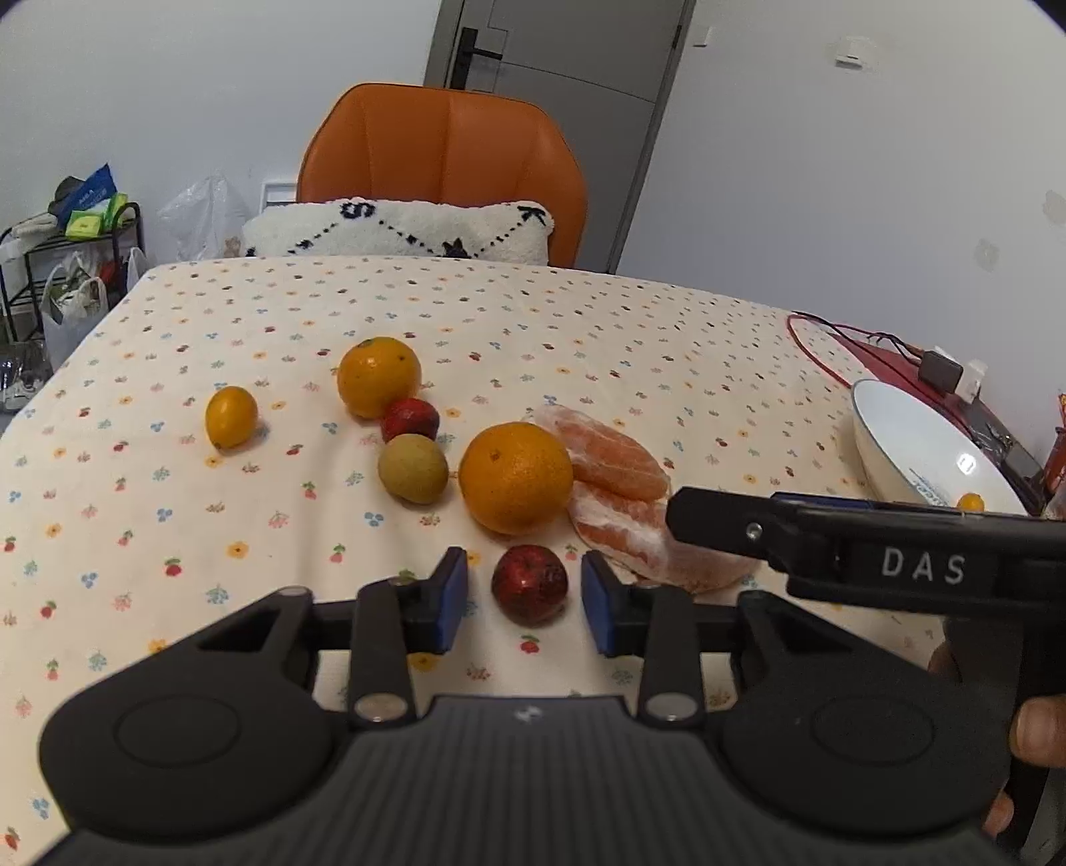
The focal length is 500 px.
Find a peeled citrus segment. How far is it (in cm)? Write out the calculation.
Location: (612, 461)
Edge pixels: (585, 482), (612, 429)
Apparent span = √((612 − 585)² + (482 − 429)²) = 59 px
Actual span ≈ 2.4 cm
Depth = focal length × actual span ÷ apparent span = 500 × 2.4 ÷ 59 = 20.3 cm
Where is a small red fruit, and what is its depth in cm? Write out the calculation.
Location: (408, 416)
Edge pixels: (382, 420), (439, 417)
Apparent span = √((439 − 382)² + (420 − 417)²) = 57 px
Actual span ≈ 2.4 cm
Depth = focal length × actual span ÷ apparent span = 500 × 2.4 ÷ 57 = 21.1 cm
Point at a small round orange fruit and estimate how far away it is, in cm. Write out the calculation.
Location: (516, 473)
Edge pixels: (464, 497), (568, 457)
Apparent span = √((568 − 464)² + (497 − 457)²) = 111 px
Actual span ≈ 4.0 cm
Depth = focal length × actual span ÷ apparent span = 500 × 4.0 ÷ 111 = 18.0 cm
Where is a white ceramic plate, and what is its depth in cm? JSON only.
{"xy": [916, 455], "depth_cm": 31.8}
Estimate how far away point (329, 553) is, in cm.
16.2
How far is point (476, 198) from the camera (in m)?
0.776
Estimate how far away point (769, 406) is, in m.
0.330
